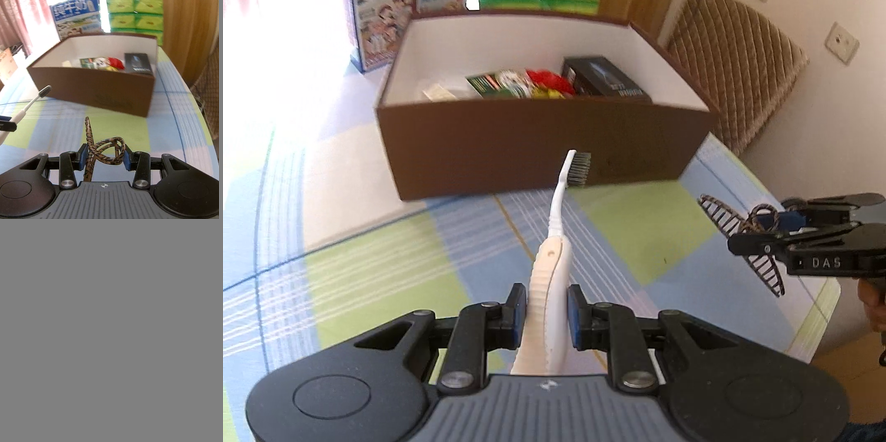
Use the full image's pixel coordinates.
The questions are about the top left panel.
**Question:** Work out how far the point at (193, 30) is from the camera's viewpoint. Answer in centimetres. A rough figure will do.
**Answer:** Around 54 cm.

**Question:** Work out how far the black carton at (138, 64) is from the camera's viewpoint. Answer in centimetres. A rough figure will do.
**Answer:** Around 36 cm.

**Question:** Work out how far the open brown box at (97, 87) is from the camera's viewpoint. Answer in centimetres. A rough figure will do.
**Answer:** Around 27 cm.

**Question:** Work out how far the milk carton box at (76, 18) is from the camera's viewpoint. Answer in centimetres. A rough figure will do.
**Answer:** Around 46 cm.

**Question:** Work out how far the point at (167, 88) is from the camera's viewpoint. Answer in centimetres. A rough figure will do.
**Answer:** Around 35 cm.

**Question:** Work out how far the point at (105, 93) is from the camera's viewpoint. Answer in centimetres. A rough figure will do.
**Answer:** Around 28 cm.

